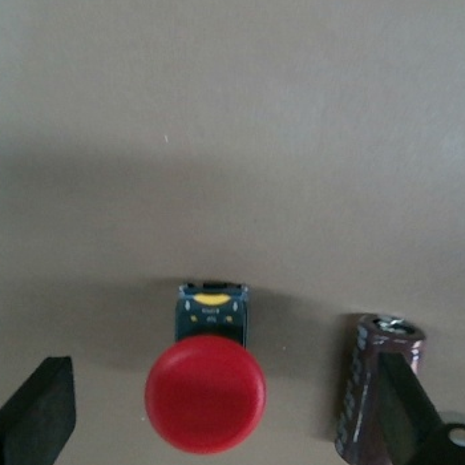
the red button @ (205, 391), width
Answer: 3.7 centimeters
